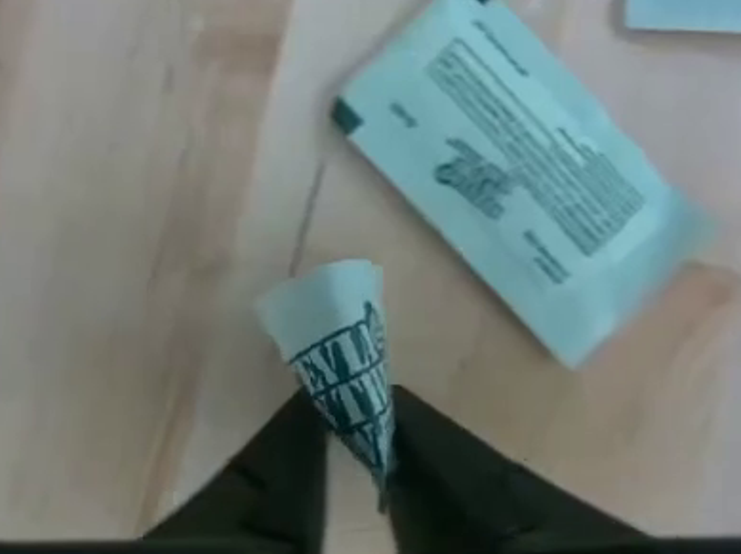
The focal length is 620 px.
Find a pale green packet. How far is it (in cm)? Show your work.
Position in the image: (477, 124)
Endpoints: (396, 38), (644, 301)
Size in the image = sqrt((644 - 396)^2 + (301 - 38)^2) = 361 px
True size: about 6.3 cm
Depth = focal length * true size / size in the image = 620 * 6.3 / 361 = 10.8 cm
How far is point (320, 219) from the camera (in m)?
0.110
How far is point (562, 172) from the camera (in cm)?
10.8
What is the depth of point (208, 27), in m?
0.109
